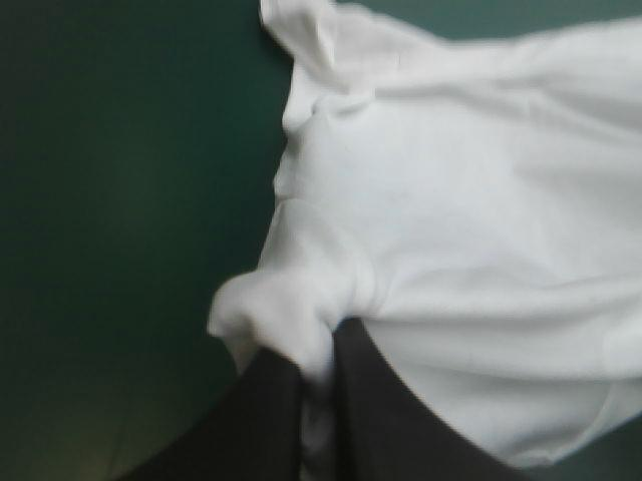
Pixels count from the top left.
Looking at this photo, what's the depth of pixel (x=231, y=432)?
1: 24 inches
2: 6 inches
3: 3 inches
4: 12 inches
3
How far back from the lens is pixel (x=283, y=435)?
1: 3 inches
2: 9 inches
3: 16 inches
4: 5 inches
1
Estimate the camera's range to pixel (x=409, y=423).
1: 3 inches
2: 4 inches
1
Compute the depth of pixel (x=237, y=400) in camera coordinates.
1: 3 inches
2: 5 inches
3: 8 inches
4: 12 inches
1
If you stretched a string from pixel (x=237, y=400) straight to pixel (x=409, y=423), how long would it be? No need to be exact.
1 inch.
